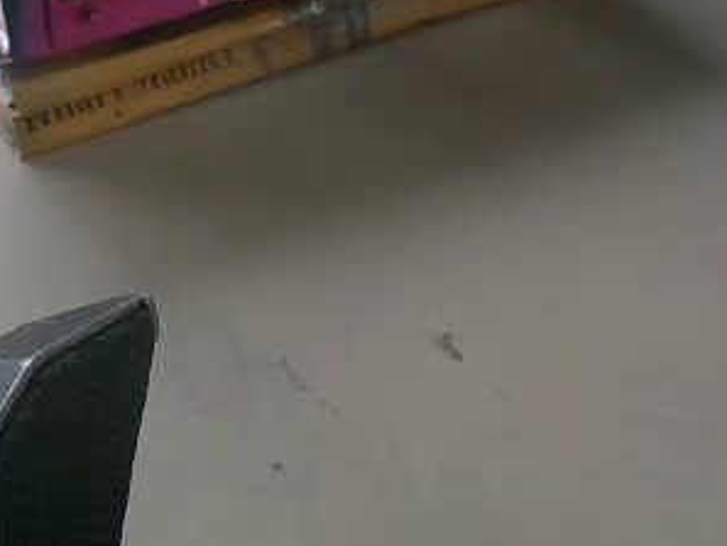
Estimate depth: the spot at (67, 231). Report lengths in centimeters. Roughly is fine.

The distance between the lens and the spot at (67, 231) is 24 centimeters.

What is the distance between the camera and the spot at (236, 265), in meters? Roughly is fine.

The camera is separated from the spot at (236, 265) by 0.24 meters.

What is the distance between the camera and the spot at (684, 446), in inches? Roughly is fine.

Along the camera's viewing axis, the spot at (684, 446) is 8 inches out.

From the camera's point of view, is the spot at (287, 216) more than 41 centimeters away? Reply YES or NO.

NO

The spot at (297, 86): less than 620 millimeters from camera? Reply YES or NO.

YES

